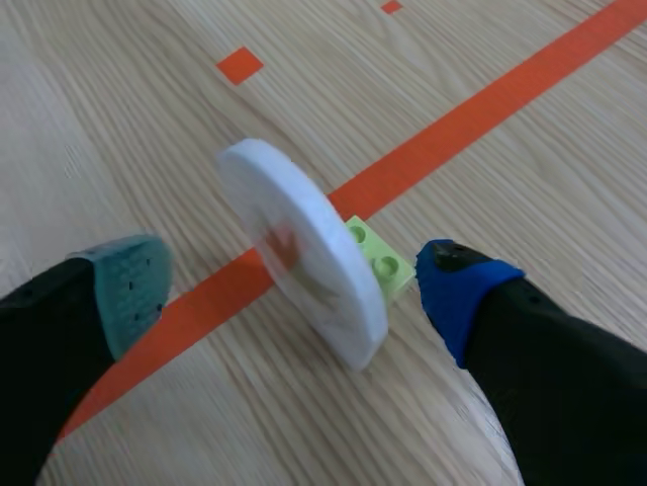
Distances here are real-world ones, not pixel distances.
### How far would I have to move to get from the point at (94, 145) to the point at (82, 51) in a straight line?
I'd say 2.7 in.

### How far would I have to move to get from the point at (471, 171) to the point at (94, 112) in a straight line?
I'd say 7.4 in.

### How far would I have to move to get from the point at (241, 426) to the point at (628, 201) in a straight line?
I'd say 7.1 in.

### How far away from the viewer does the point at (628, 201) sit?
Maybe 6.5 in.

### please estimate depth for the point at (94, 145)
Roughly 7.6 in from the viewpoint.

